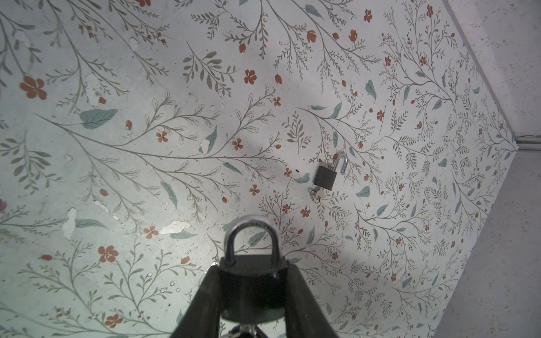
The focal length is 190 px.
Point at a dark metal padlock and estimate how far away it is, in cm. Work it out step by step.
Location: (252, 275)
Edges: (218, 269), (287, 269)
Span in the image = 287 - 218 = 69 px
Real span ≈ 3.2 cm
Distance = focal length × real span / span in the image = 190 × 3.2 / 69 = 8.8 cm
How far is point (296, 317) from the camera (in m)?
0.07
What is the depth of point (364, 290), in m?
0.37
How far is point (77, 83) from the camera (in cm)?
17.9
